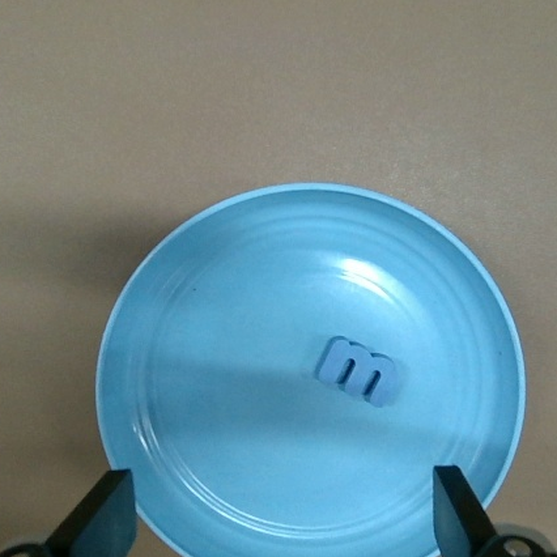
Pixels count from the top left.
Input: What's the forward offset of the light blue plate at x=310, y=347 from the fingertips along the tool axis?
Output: It's 8.7 centimetres.
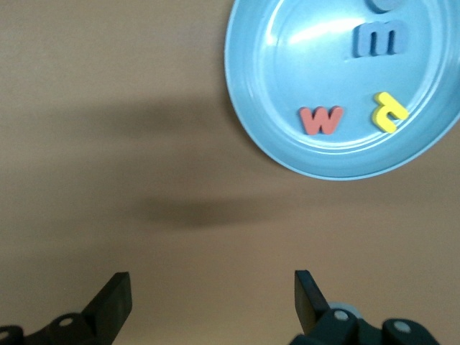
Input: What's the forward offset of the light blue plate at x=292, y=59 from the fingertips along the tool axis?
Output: It's 7.7 centimetres.
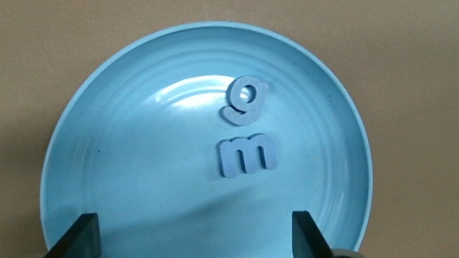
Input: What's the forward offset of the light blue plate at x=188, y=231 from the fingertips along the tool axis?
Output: It's 3.8 centimetres.
